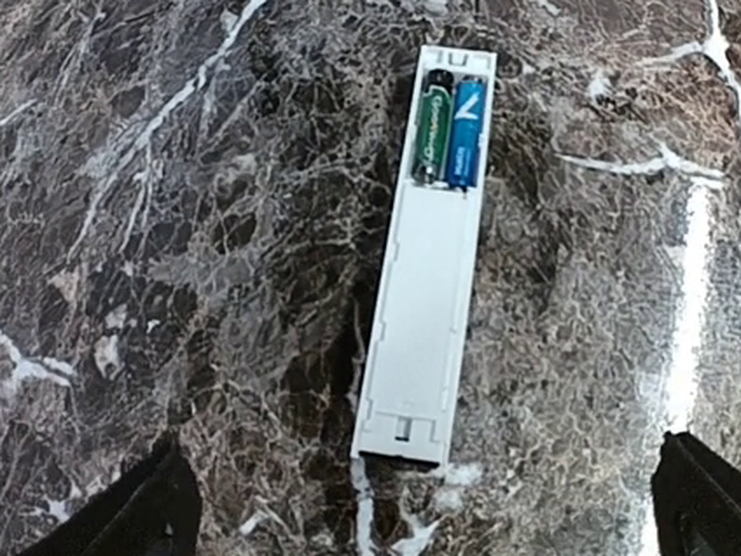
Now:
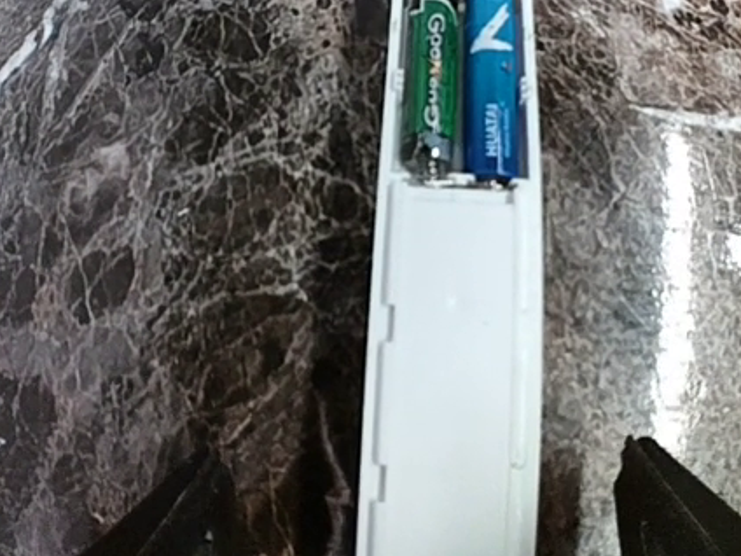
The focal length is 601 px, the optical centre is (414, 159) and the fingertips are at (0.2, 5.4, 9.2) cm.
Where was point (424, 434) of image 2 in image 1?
[407, 308]
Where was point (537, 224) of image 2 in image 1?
[478, 210]
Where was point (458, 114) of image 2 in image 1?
[444, 151]
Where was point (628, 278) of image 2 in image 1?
[539, 254]
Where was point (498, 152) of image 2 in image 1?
[461, 173]
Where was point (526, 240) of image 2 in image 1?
[470, 217]
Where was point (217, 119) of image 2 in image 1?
[310, 145]
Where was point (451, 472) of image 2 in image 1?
[419, 329]
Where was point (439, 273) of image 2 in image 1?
[423, 229]
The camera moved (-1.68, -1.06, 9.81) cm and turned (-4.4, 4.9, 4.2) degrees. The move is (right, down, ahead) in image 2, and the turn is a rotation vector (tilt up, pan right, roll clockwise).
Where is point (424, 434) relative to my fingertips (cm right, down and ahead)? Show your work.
In image 1: (407, 308)
Lens distortion: too large to triangulate
Depth by eye ≈ 8.8 cm
Right of the camera ≈ 0.2 cm
Down from the camera ≈ 4.3 cm
Offset = (right, down, depth) - fingertips = (0.2, 4.3, 8.8) - (0.2, 5.4, 9.2) = (0.0, -1.1, -0.4) cm
Would the fingertips close on that exact spot? maybe
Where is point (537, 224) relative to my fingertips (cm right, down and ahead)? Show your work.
In image 1: (478, 210)
Lens distortion: small
Corrected for the turn = (478, 210) rotated by (4.4, -4.9, -4.2) degrees = (428, 161)
Shift in x = 428 - 537 = -109 px
Pixels from centre = 428 - 414 = 14 px
Depth = (focal length · move right - pixels from centre · move ahead) / shift = (601 · (-1.68) - 14 · 9.81) / (-109) = (-1009.68 - 137.34) / (-109) = -1147.02 / (-109) = 10.5 cm
Right of the camera = (x - centre x) · depth / focal length = (537 - 414) · 10.5 / 601 = 2.1 cm
Down from the camera = (y - centre y) · depth / focal length = (224 - 159) · 10.5 / 601 = 1.1 cm
Offset = (right, down, depth) - fingertips = (2.1, 1.1, 10.5) - (0.2, 5.4, 9.2) = (1.9, -4.3, 1.3) cm
Would the fingertips close on that exact spot? no
